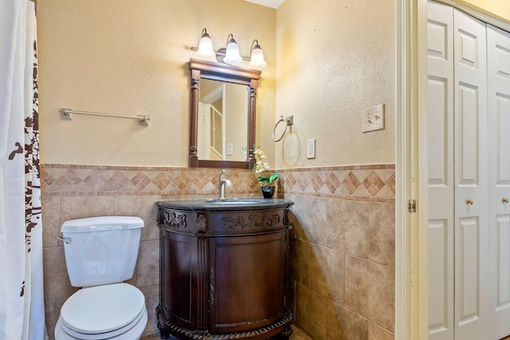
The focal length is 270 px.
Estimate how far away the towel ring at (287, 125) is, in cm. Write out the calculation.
Edges: (293, 115), (274, 142)
Actual span ~ 25.7 cm
Span in pixels = sqrt((293 - 274)**2 + (142 - 115)**2) = 33 px
Depth = focal length * actual span / span in pixels = 270 * 25.7 / 33 = 210.3 cm
